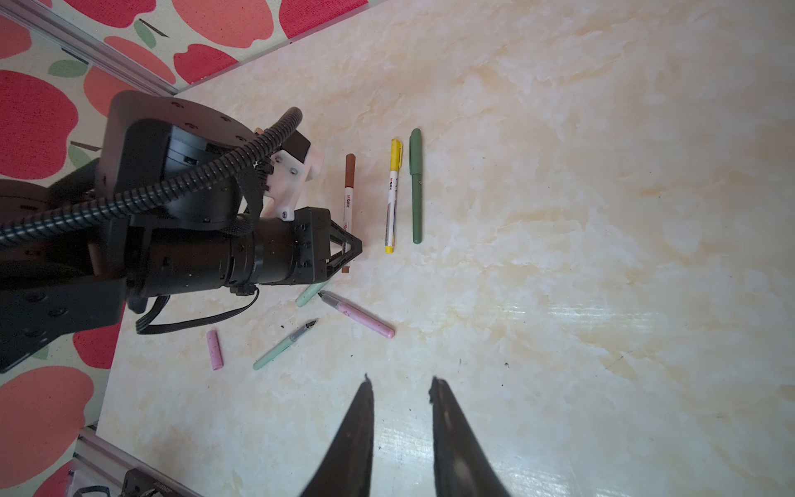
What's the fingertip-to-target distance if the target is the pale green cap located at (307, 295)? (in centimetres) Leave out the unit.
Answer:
31.2
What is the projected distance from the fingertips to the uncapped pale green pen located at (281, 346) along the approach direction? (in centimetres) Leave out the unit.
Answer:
21.7
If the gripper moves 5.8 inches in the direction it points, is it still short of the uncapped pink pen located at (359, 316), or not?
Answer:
Yes.
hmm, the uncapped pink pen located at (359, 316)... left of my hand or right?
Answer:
left
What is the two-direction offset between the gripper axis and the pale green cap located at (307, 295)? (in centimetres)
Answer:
left 12.4; down 15.0
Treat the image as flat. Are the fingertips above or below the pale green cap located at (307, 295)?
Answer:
Below.
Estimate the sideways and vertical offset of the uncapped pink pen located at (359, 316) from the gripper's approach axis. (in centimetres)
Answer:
left 4.8; down 14.7
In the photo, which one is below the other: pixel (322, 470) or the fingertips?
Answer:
Pixel (322, 470).
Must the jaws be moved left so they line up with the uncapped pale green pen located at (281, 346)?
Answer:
Yes.
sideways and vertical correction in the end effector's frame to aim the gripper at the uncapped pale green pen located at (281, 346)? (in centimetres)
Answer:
left 16.1; down 21.2
